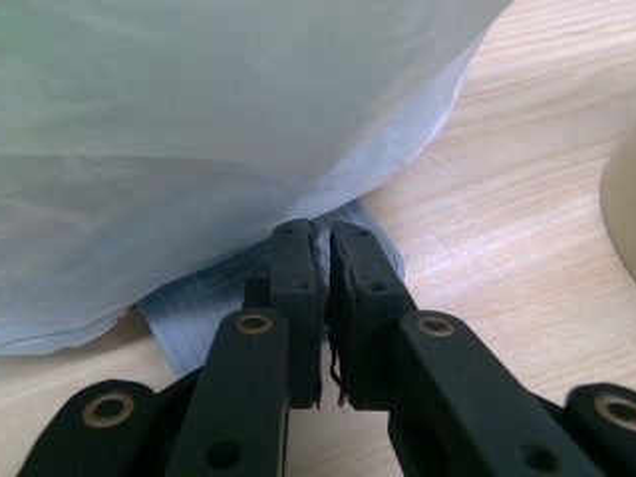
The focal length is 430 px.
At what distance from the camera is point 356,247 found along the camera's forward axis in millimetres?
90

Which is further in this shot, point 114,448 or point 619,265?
point 619,265

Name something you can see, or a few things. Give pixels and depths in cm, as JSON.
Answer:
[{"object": "grey ribbed pedal", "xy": [191, 307], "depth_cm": 10.6}]

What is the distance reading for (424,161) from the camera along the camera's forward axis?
0.535ft

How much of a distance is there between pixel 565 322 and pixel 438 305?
35 millimetres

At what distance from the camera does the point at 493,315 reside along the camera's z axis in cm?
12.7

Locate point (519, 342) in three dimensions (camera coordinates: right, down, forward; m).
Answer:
(0.055, 0.028, 0.122)

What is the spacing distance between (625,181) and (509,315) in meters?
0.06

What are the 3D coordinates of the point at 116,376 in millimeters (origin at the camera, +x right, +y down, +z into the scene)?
(-53, 37, 110)

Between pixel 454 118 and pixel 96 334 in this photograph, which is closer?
pixel 96 334

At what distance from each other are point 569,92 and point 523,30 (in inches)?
2.05

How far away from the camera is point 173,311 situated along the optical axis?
10.5cm

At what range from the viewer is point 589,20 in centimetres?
23.2

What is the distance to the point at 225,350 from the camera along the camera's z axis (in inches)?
2.37

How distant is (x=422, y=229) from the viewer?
14.4 cm

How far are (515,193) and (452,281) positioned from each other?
0.152 ft

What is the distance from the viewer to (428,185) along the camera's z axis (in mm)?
156

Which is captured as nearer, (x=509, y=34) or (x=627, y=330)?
(x=627, y=330)
